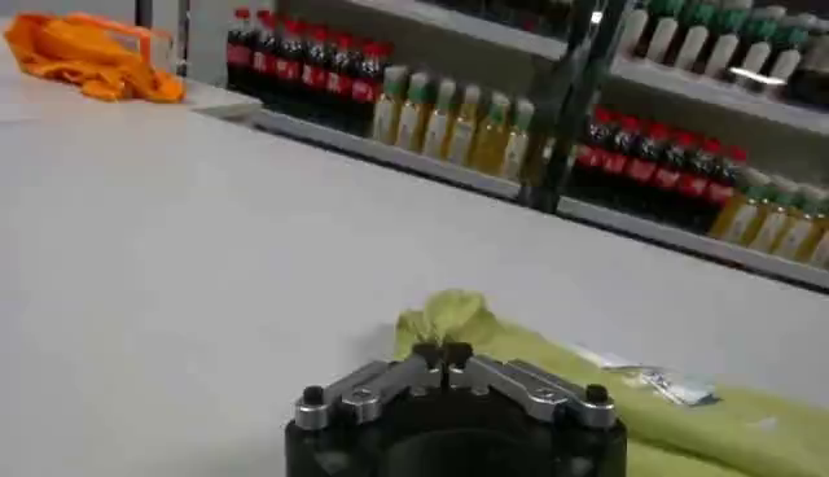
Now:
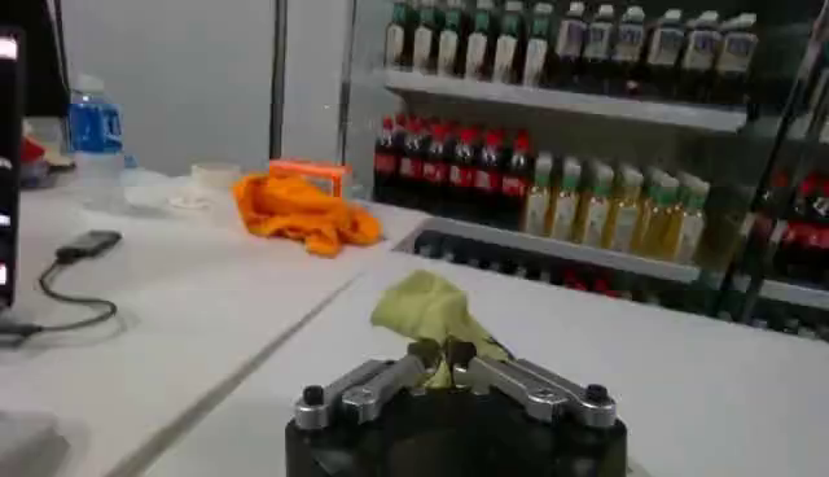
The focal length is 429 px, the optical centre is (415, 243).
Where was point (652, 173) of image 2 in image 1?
[488, 91]
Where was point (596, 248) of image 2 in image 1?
[434, 159]
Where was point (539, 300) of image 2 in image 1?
[308, 156]
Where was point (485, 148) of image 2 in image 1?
[338, 51]
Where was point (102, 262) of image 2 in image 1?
out of view
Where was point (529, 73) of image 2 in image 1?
out of view
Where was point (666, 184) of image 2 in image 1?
[499, 103]
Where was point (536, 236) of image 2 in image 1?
[380, 143]
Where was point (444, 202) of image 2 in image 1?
[297, 103]
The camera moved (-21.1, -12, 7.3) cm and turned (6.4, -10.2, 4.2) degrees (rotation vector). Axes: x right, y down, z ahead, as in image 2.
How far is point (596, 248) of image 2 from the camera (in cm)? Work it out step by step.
Same point in image 1: (434, 159)
Lens distortion: small
Without the rotation = (434, 159) rotated by (-6.4, 10.2, -4.2) degrees = (506, 203)
Shift in x = 506 − 596 = -90 px
Pixels from centre = 506 − 415 = 91 px
Depth = (focal length × move right − pixels from centre × move ahead) / shift = (429 × (-21.1) − 91 × 7.3) / (-90) = (-9051.9 − 664.3) / (-90) = -9716.2 / (-90) = 108.0 cm
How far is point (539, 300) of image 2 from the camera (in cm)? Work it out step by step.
Same point in image 1: (308, 156)
Lens distortion: small
Without the rotation = (308, 156) rotated by (-6.4, 10.2, -4.2) degrees = (383, 212)
Shift in x = 383 − 539 = -156 px
Pixels from centre = 383 − 415 = -32 px
Depth = (focal length × move right − pixels from centre × move ahead) / shift = (429 × (-21.1) − (-32) × 7.3) / (-156) = (-9051.9 − (-233.6)) / (-156) = -8818.3 / (-156) = 56.5 cm
